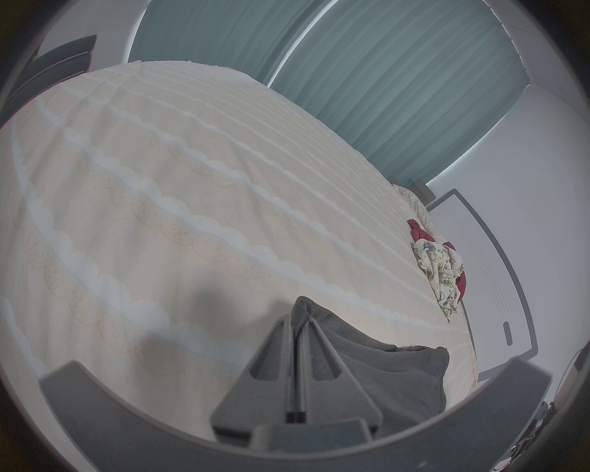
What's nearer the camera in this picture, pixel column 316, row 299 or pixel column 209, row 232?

That would be pixel column 209, row 232.

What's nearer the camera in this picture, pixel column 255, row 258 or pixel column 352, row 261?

That would be pixel column 255, row 258.

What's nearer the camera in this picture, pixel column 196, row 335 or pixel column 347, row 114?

That would be pixel column 196, row 335.

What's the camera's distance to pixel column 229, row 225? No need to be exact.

Approximately 0.13 metres.

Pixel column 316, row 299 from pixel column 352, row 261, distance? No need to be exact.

Around 0.09 metres, point to point.

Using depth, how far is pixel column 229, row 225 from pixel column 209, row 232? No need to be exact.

0.02 metres or so.

